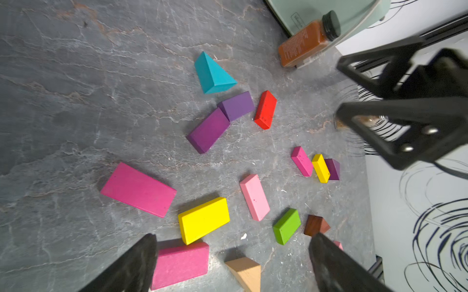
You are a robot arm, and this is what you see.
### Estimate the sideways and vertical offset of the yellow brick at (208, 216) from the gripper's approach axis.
left 1.1 in; down 2.7 in

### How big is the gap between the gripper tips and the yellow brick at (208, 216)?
about 4.3 in

